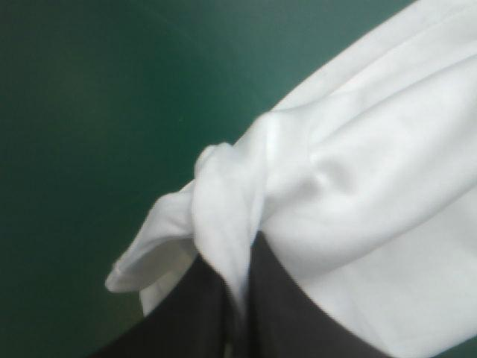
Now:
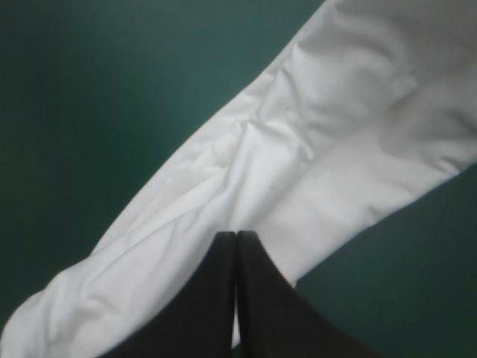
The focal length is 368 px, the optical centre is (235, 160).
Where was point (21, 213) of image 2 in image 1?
[176, 29]
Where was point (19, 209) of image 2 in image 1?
[174, 22]
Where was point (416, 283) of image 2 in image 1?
out of view
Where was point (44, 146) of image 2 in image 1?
out of view
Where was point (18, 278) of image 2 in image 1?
[150, 123]
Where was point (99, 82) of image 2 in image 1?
out of view
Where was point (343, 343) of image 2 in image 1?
on the gripper
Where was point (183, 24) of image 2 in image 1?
out of view
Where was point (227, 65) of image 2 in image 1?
out of view
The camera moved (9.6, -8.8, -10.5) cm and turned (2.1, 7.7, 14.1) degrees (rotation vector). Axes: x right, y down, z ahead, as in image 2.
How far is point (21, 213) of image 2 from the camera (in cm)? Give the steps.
Match in image 1: (176, 29)
Lens distortion: small
With the camera's turn undone = (176, 29) rotated by (-2.1, -7.7, -14.1) degrees = (96, 64)
Parallax in y = 64 - 213 = -149 px
Pixels from centre = 64 - 160 = -96 px
Depth = (focal length × move down - pixels from centre × move ahead) / parallax = (368 × (-8.8) - (-96) × (-10.5)) / (-149) = (-3238.4 - 1008) / (-149) = -4246.4 / (-149) = 28.5 cm
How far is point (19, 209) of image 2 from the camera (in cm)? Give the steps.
Match in image 1: (174, 22)
Lens distortion: small
With the camera's turn undone = (174, 22) rotated by (-2.1, -7.7, -14.1) degrees = (92, 58)
Parallax in y = 58 - 209 = -151 px
Pixels from centre = 58 - 160 = -102 px
Depth = (focal length × move down - pixels from centre × move ahead) / parallax = (368 × (-8.8) - (-102) × (-10.5)) / (-151) = (-3238.4 - 1071) / (-151) = -4309.4 / (-151) = 28.5 cm
